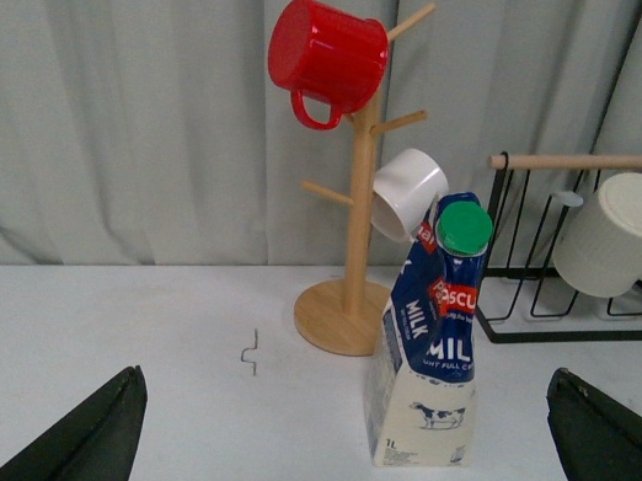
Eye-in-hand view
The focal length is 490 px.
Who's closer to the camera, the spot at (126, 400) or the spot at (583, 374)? The spot at (126, 400)
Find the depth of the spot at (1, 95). About 18.7 inches
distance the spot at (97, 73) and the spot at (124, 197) About 5.4 inches
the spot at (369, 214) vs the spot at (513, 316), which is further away The spot at (513, 316)
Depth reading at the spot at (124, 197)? About 21.7 inches
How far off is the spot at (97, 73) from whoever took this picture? About 18.8 inches
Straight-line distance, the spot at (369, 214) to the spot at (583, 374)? About 10.1 inches
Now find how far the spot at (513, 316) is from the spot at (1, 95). About 22.8 inches
